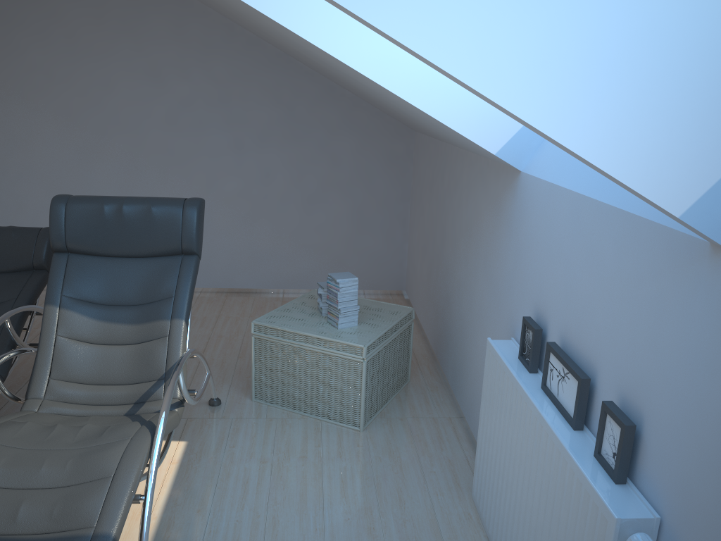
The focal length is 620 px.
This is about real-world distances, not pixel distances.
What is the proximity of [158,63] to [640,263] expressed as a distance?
4541 mm

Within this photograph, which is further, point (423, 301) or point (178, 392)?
point (423, 301)

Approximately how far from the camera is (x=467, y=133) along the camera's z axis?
2622mm

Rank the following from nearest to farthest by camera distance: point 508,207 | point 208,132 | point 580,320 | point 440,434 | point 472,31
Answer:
point 472,31
point 580,320
point 508,207
point 440,434
point 208,132

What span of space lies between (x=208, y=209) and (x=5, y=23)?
2.13m

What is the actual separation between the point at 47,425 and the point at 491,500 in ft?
6.02

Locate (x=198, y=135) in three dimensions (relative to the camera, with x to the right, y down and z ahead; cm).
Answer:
(-139, -115, 533)

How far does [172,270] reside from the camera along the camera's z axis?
123 inches

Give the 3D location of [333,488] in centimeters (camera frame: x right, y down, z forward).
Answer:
(-13, 103, 295)

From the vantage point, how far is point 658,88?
125 cm

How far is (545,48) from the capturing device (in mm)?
1208

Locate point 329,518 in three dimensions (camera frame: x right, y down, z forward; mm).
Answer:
(-138, 1087, 2742)

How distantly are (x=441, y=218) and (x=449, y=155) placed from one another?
1.50 feet

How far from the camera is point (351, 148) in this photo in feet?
17.9

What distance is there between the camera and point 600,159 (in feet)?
4.19

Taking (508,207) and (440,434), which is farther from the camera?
(440,434)

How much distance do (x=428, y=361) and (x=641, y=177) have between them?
3229 millimetres

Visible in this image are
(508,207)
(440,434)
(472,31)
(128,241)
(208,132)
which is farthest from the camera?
(208,132)

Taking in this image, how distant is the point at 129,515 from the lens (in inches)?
107

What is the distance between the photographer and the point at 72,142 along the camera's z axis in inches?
207

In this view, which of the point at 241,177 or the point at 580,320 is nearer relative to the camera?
the point at 580,320

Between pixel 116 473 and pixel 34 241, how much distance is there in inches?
82.3

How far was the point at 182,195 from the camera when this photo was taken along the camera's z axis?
5.46 meters
